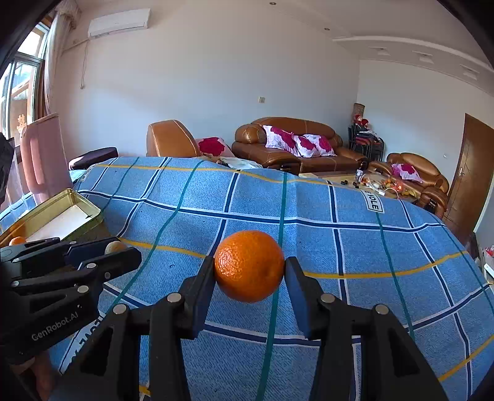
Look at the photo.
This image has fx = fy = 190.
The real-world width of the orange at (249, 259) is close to 41 mm.
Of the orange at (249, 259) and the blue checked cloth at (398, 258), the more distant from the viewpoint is the blue checked cloth.
